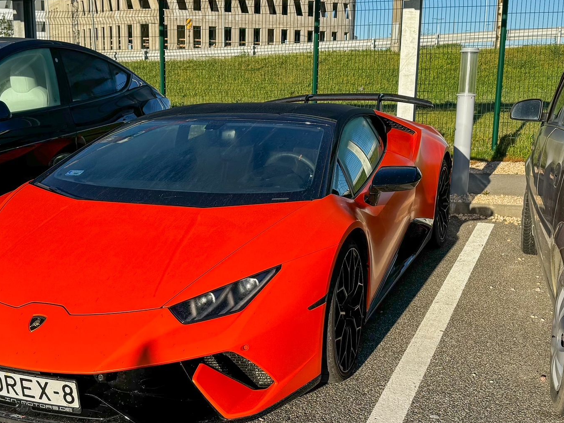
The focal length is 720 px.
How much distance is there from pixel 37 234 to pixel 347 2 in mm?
10895

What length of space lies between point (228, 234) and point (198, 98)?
1426 centimetres

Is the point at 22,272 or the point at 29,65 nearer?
the point at 22,272

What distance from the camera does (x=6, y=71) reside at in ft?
16.2

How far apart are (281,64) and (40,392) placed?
1546 cm

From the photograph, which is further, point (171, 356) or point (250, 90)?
point (250, 90)

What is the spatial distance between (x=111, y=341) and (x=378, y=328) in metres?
1.99

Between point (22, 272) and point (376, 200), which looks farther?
point (376, 200)

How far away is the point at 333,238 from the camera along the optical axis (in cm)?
313

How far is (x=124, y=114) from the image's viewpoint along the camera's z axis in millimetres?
5809

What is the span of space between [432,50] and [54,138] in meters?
7.71

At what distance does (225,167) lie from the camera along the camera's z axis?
11.8ft

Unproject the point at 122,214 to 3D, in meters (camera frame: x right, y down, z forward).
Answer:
(-0.72, 0.01, 3.20)

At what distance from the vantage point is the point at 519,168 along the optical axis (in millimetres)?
9666

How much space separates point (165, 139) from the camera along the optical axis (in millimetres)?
3917

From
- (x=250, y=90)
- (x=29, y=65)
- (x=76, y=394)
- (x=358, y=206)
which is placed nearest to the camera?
(x=76, y=394)

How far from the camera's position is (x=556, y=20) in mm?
10478

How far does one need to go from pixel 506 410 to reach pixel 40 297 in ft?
6.59

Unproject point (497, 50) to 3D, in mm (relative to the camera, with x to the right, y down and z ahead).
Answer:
(3064, -2301, 10527)

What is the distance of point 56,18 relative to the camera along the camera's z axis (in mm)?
16656

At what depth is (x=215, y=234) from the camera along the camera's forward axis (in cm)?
297

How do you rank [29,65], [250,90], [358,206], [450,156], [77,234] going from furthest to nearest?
[250,90], [450,156], [29,65], [358,206], [77,234]

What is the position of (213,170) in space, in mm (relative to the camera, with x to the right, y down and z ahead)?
(-347, -204, 3591)
